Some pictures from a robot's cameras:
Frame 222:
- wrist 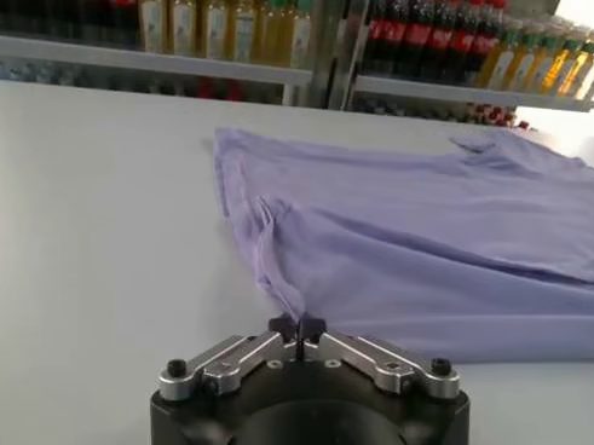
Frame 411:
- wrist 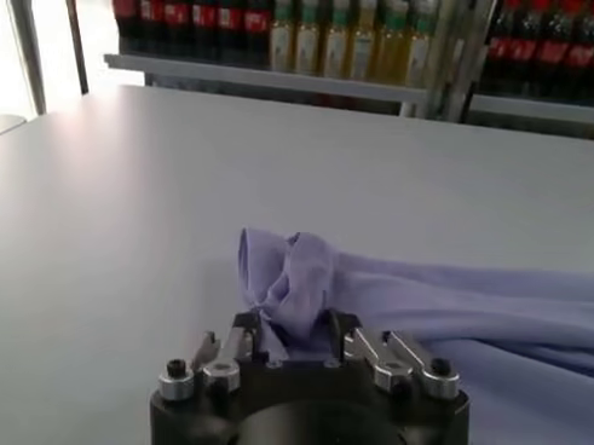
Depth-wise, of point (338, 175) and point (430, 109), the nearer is point (338, 175).
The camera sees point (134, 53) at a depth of 1094 millimetres.
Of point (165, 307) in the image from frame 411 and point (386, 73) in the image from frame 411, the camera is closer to point (165, 307) in the image from frame 411.
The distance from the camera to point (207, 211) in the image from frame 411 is 344 millimetres.
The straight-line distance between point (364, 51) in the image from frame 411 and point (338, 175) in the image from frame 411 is 764 millimetres.
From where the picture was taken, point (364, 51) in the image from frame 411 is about 1067 millimetres away.
